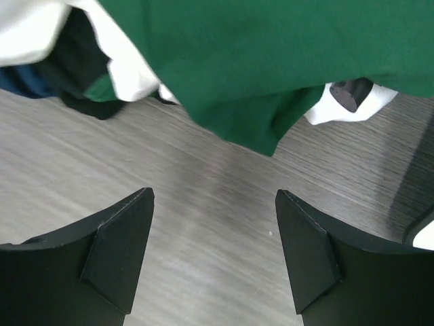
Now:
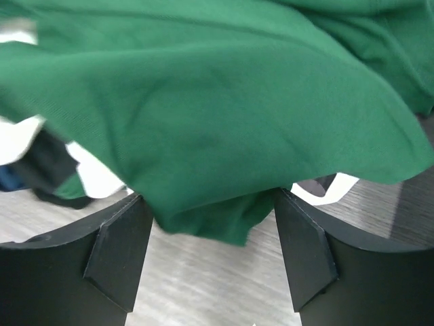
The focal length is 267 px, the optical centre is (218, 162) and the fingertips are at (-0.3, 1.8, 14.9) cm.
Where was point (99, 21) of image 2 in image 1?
out of view
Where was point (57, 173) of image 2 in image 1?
[86, 74]
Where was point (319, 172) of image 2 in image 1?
[363, 70]
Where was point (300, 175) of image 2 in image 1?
[342, 72]
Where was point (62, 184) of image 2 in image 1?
[91, 86]
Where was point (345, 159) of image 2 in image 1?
[393, 58]
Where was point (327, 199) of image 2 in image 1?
[357, 116]
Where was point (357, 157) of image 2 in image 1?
[405, 58]
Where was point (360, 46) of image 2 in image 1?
out of view
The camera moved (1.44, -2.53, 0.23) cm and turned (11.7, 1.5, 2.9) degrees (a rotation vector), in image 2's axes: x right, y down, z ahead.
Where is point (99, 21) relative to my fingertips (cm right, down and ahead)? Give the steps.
Match in image 1: out of view, so can't triangulate
Estimated depth ≈ 13.9 cm
Right of the camera ≈ -6.3 cm
Down from the camera ≈ -7.5 cm
From the fingertips = (right, down, depth) - fingertips = (-6.3, -7.5, 13.9) - (-0.3, 1.8, 14.9) = (-6.0, -9.3, -1.0) cm
Between the fingers? no
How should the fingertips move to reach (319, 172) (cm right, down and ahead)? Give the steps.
Match in image 1: (363, 70)
Lens distortion: small
With the camera's turn undone = (363, 70) rotated by (-11.7, -1.5, -2.9) degrees = (344, 122)
Shift in y = 122 - 172 = -50 px
Pixels from centre = 122 - 162 = -40 px
Depth = (focal length × move down - pixels from centre × move ahead) / shift = (267 × (-2.53) - (-40) × 0.23) / (-50) = (-675.51 - (-9.2)) / (-50) = -666.31 / (-50) = 13.3 cm
Right of the camera = (x - centre x) × depth / focal length = (319 - 218) × 13.3 / 267 = 5.0 cm
Down from the camera = (y - centre y) × depth / focal length = (172 - 162) × 13.3 / 267 = 0.5 cm
From the fingertips = (right, down, depth) - fingertips = (5.0, 0.5, 13.3) - (-0.3, 1.8, 14.9) = (5.3, -1.3, -1.6) cm
Between the fingers? no
